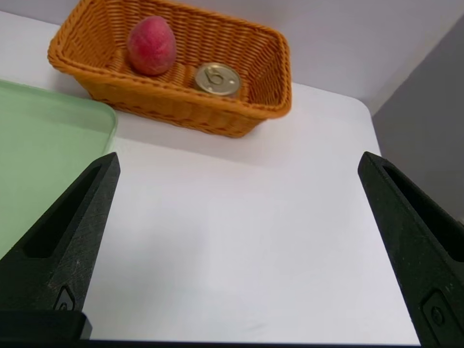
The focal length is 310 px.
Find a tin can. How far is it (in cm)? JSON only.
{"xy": [218, 79], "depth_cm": 44.3}
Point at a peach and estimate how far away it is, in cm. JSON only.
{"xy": [151, 41], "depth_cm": 42.0}
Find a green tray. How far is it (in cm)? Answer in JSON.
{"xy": [1, 139], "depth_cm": 37.4}
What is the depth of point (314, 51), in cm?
51.2
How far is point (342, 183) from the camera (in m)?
0.45
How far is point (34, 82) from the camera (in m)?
0.44
